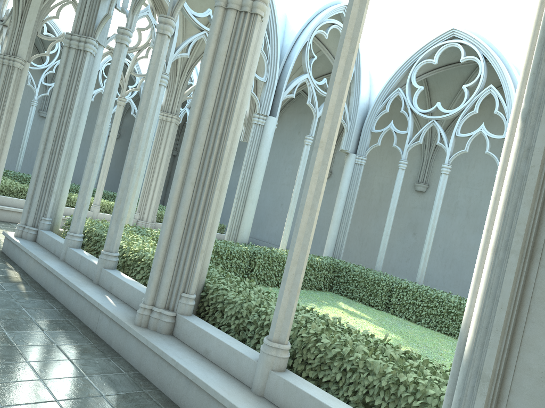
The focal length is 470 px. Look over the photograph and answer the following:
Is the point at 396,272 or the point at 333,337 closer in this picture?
the point at 333,337

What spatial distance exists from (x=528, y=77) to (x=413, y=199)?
14987 mm

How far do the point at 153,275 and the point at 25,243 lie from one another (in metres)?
4.14

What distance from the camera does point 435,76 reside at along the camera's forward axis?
15.9 metres

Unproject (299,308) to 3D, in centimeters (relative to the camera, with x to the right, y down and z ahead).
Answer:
(28, 110, 498)

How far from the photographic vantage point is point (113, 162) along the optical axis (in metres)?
27.1

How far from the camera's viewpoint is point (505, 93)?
11.4 meters

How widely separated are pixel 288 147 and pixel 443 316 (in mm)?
13381

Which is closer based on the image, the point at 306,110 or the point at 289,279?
the point at 289,279

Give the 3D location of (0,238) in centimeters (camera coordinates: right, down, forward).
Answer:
(-553, 71, 960)

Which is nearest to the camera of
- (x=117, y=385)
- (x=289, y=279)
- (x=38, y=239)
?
(x=289, y=279)

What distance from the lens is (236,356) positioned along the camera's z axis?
4145 millimetres

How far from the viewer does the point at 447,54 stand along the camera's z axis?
1382cm

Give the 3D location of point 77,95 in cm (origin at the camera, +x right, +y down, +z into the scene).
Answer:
(-342, -191, 829)

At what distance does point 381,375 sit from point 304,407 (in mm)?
639

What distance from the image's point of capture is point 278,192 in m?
22.5

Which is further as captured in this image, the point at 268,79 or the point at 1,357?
the point at 268,79

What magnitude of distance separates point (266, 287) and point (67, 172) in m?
5.02

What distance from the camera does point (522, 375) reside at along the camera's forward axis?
2.39m

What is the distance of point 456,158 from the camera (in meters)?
16.5

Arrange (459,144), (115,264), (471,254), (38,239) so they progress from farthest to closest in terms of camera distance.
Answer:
(459,144), (471,254), (38,239), (115,264)

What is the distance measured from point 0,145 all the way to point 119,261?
7.14 metres

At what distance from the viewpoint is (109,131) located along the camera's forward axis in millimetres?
26431
